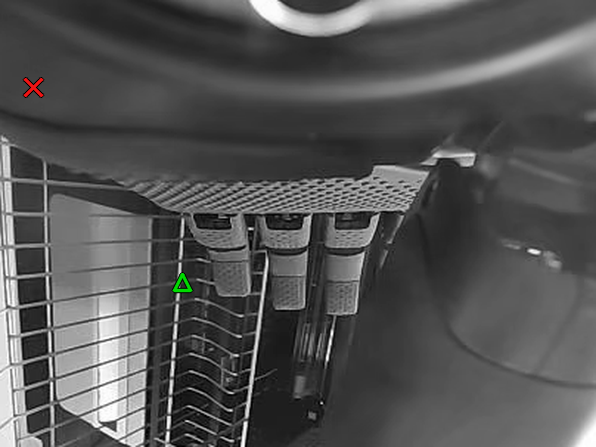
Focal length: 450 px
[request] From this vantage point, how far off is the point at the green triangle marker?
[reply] It's about 46.9 centimetres away.
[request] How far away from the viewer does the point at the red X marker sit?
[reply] Maybe 5.7 centimetres.
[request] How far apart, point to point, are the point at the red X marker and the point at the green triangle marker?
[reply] My estimate is 42.9 centimetres.
